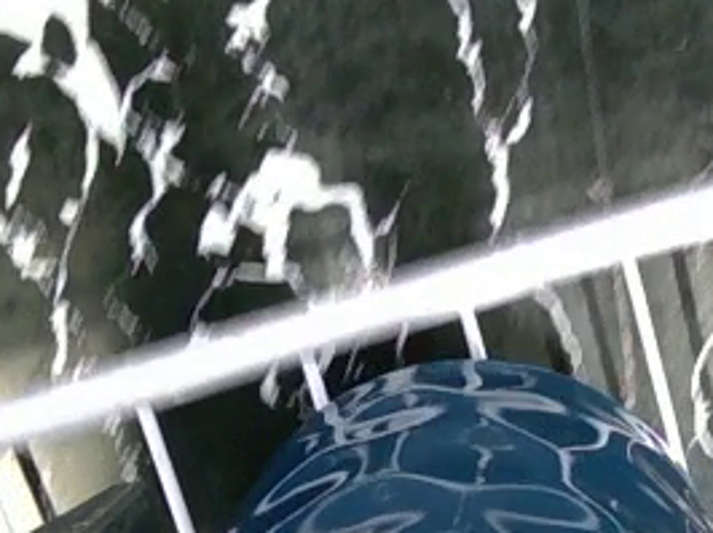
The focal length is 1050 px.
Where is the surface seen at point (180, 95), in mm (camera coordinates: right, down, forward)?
(-31, -30, 196)

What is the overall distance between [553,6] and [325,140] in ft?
0.165

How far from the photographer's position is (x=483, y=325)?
8.06 inches

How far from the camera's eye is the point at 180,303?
0.198 meters

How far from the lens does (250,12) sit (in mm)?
196

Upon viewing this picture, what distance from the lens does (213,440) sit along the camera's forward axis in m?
0.201

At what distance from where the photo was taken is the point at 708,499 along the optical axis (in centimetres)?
21.3

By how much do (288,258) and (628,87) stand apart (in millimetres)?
74

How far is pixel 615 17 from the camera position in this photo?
0.203m

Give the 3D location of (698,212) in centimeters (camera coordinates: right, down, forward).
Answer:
(6.9, -1.1, 20.8)

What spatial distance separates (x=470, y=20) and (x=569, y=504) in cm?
10.9

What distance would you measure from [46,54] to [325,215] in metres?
0.055

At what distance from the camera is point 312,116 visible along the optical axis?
199mm

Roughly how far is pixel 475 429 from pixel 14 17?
0.110m

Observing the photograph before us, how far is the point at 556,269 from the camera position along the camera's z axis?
0.205 meters

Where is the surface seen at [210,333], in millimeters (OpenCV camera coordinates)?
(-27, 13, 199)

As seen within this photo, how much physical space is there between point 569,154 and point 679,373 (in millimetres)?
51

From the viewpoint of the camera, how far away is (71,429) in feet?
0.649
